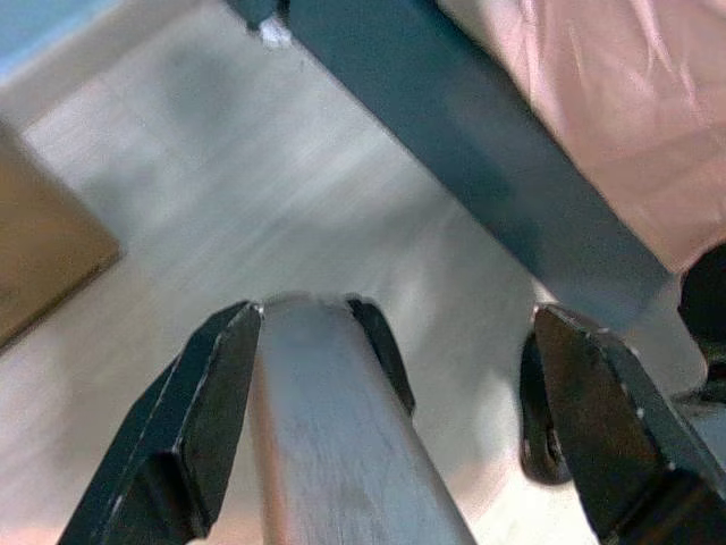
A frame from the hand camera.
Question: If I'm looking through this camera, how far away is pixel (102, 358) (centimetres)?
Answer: 51.1 centimetres

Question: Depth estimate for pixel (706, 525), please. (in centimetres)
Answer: 6.5 centimetres

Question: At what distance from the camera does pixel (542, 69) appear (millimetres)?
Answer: 367 millimetres

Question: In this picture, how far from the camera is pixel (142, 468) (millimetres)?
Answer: 64 millimetres

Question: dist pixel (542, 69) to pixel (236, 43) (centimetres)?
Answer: 43.5 centimetres

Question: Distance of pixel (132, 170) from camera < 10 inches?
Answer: Nope

